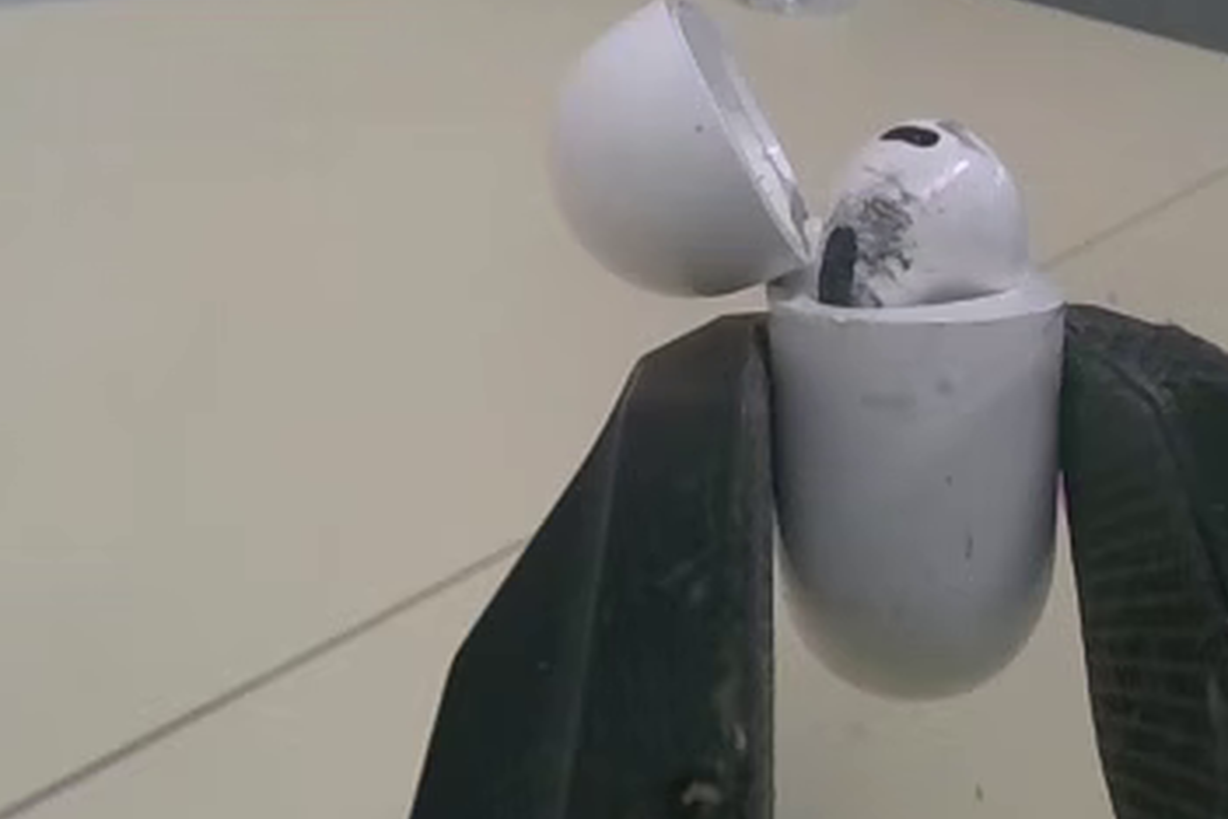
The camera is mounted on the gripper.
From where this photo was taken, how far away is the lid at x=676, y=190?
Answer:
Maybe 0.090 meters.
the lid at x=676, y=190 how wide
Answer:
It's about 0.015 meters across.
